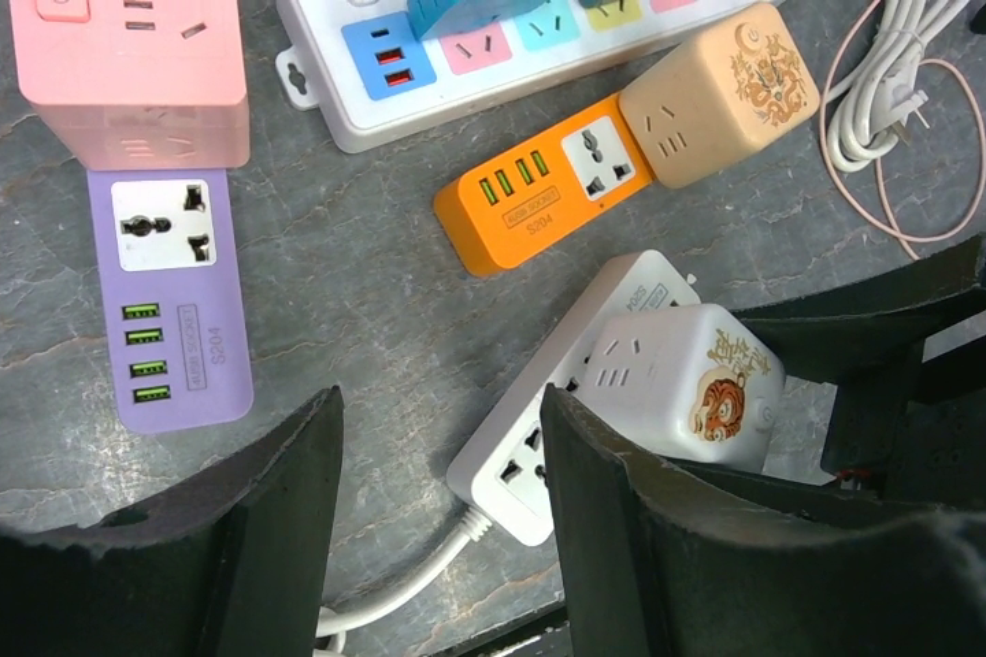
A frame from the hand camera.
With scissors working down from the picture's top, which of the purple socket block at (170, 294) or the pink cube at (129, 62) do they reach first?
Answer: The pink cube
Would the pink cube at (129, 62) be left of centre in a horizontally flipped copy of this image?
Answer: No
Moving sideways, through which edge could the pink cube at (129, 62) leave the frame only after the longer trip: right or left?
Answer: Right
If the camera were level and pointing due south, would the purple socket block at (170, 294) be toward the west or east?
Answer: East
